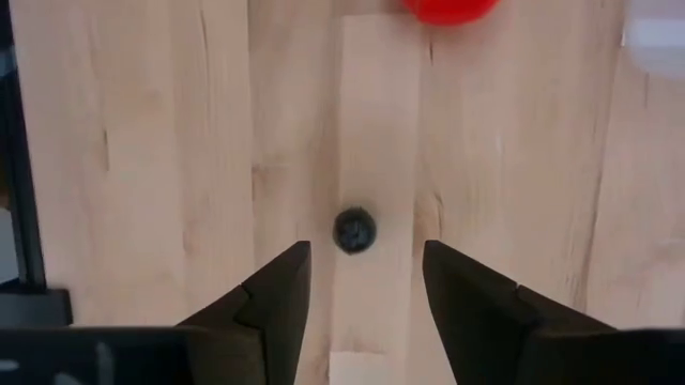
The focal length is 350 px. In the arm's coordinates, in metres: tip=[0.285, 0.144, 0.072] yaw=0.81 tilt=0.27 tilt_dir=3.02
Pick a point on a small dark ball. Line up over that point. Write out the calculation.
Small dark ball: at (355, 224)
Where the gripper would land: (385, 210)
Gap right in the picture ≈ -0.014 m
Gap up in the picture ≈ -0.005 m
Picture right, in the arm's axes = (cos(yaw), sin(yaw)) = (cos(0.81), sin(0.81)) = (0.689, 0.724)
Picture up, in the arm's axes = (-sin(yaw), cos(yaw)) = (-0.724, 0.689)
Move = gap right * picture right + gap up * picture up = -0.014 * (0.689, 0.724) + (-0.005) * (-0.724, 0.689) = (-0.006, -0.014) m
New position = tip + move = (0.285, 0.144) + (-0.006, -0.014) = (0.279, 0.130) m
Length of the move = sqrt((-0.006)^2 + (-0.014)^2) = 0.015 m
Lined up already (within 0.02 m)? 0.015 < 0.02, so yes
